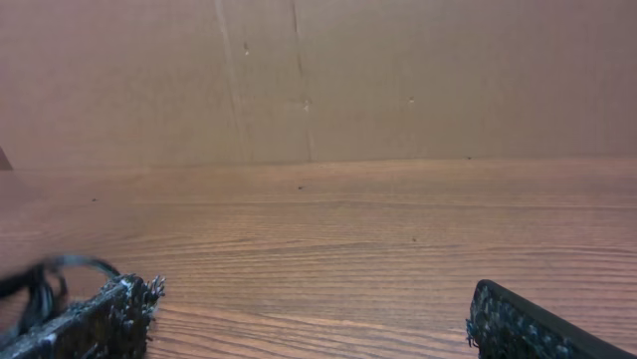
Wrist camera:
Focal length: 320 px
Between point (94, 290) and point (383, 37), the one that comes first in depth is point (94, 290).
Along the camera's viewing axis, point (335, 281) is 0.351 meters out.
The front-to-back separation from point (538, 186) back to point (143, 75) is 0.190 meters.
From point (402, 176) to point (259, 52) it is 0.339 meters.
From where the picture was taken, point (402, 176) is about 0.551 meters away.
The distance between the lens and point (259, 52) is 0.589 meters.
